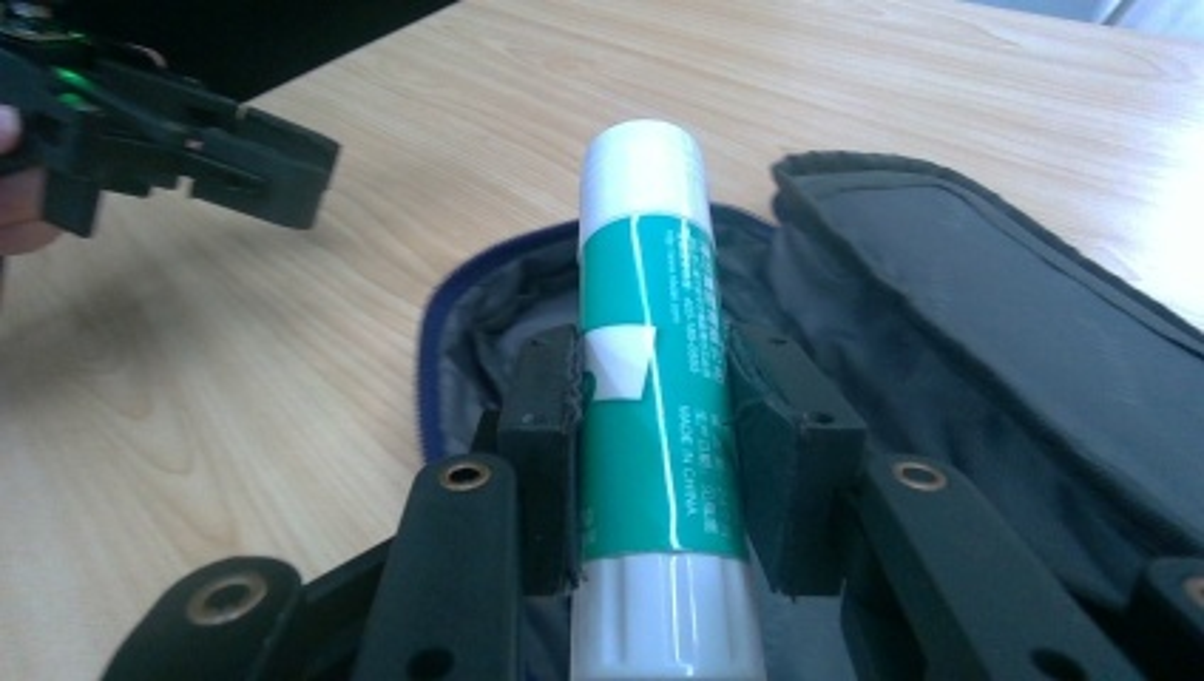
Is the green-and-white label at (657, 475) too wide to fit in the gripper, which opens to 2 in? Return a boolean.

False

For moving the glue stick at (663, 600) to the green-and-white label at (657, 475), state the direction in the image: up or down.

Up.

